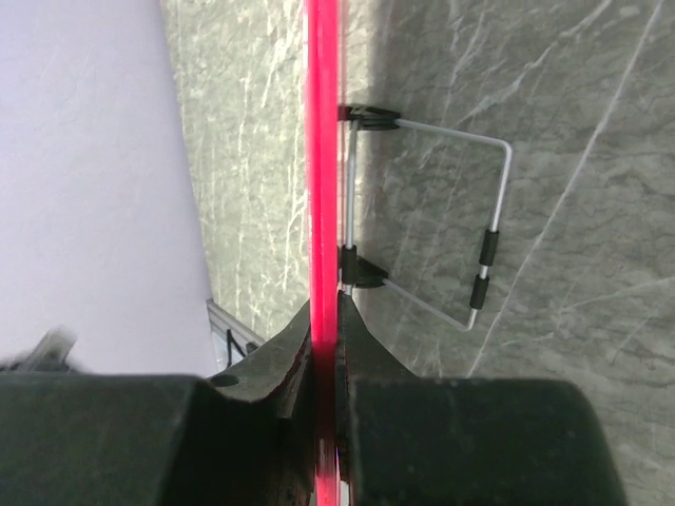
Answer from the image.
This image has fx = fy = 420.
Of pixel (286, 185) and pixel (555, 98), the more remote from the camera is pixel (286, 185).
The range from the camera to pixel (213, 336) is 90 centimeters.
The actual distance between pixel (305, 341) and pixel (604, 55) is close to 23 centimeters.
